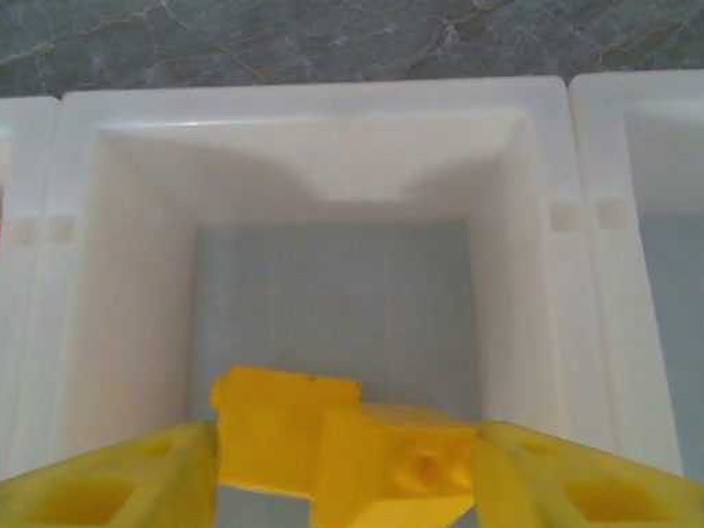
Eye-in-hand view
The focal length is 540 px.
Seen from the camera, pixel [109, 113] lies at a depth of 12.4 centimeters.
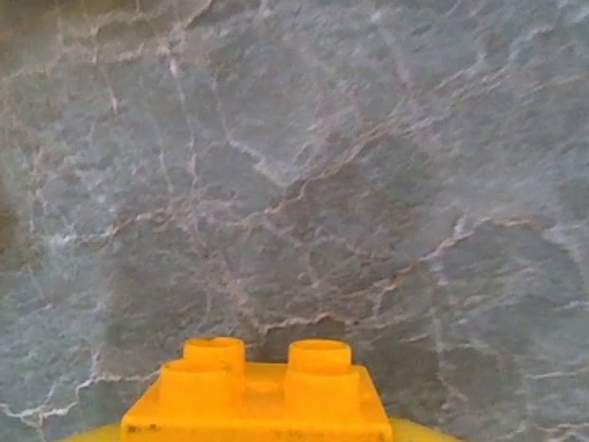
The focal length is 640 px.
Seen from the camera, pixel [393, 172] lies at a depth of 10.9 centimeters.
